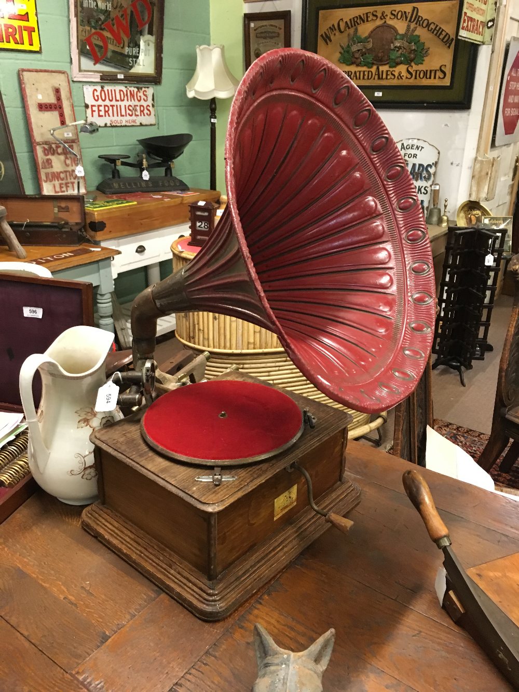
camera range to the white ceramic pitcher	1.34 m.
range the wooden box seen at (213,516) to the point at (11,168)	2.07 m.
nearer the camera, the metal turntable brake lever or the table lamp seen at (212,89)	The metal turntable brake lever.
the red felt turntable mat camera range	1.32 m.
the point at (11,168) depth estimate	2.86 m.
